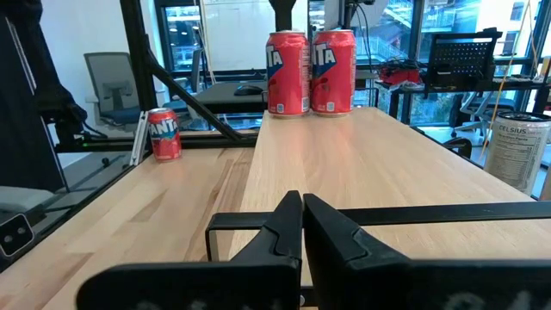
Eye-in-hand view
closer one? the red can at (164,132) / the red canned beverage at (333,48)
Between the red can at (164,132) and the red canned beverage at (333,48), the one closer to the camera is the red canned beverage.
